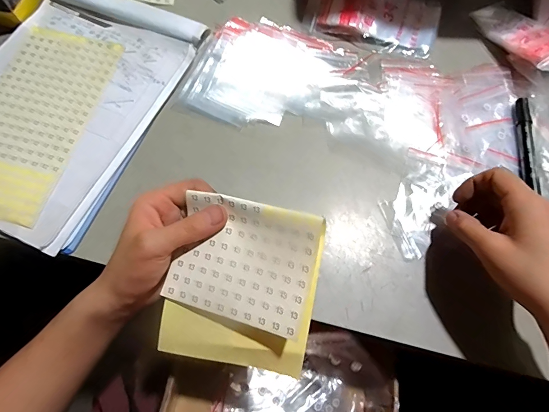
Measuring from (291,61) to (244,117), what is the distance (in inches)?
3.68

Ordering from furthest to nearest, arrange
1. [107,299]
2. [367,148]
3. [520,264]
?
[367,148] > [107,299] > [520,264]

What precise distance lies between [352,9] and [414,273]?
332 millimetres

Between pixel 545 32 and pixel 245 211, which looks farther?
pixel 545 32

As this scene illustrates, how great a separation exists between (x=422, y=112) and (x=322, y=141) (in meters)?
0.124

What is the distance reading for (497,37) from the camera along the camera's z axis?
44.0 cm

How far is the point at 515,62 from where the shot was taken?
431 mm

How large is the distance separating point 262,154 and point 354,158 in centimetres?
10.6

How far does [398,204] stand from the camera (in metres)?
0.383

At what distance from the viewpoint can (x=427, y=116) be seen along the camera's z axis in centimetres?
41.2

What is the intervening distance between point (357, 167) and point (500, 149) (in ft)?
0.543

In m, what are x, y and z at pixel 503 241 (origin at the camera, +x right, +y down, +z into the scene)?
(0.181, 0.028, 0.277)

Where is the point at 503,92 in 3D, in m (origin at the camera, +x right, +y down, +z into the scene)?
(0.277, -0.137, 0.424)

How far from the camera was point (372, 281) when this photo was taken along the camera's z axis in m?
0.354

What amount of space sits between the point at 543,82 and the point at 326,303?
1.200 feet

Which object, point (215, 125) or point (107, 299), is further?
point (215, 125)

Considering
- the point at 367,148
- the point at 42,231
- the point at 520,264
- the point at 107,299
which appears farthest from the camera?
the point at 367,148

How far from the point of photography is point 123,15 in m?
0.446

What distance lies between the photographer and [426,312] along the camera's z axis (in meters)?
0.342

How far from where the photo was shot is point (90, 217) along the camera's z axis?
0.365 meters

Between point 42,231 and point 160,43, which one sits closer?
point 42,231

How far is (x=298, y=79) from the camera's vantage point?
42.3 centimetres

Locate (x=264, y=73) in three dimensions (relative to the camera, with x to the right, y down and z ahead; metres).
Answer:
(-0.012, -0.159, 0.422)
